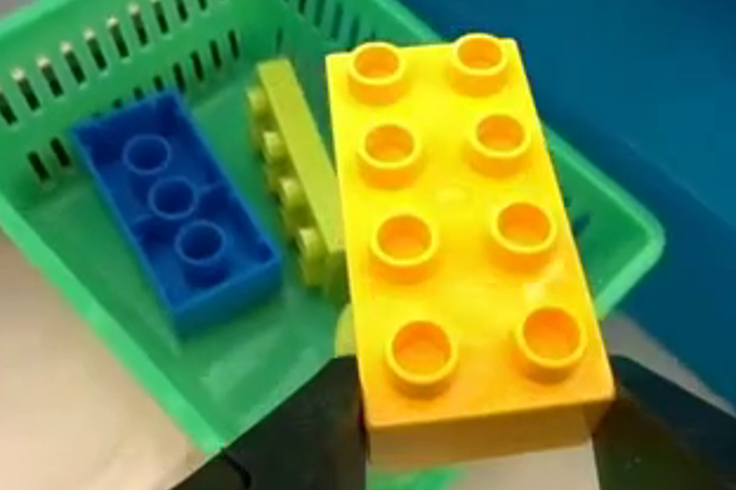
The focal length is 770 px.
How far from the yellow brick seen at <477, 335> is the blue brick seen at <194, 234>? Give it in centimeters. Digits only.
13

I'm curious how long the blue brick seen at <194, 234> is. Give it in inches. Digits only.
3

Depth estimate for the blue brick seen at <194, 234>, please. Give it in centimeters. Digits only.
20

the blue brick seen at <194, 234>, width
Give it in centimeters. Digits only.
3

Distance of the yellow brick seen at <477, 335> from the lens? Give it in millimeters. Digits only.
96

